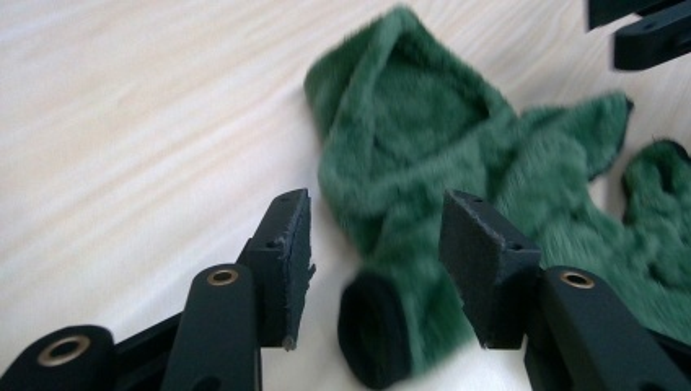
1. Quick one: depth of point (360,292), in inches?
5.7 in
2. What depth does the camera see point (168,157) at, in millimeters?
199 mm
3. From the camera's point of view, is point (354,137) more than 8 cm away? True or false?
true
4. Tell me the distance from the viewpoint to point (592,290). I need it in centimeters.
6.4 cm
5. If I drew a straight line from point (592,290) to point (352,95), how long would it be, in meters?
0.145 m
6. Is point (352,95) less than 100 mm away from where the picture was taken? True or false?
false
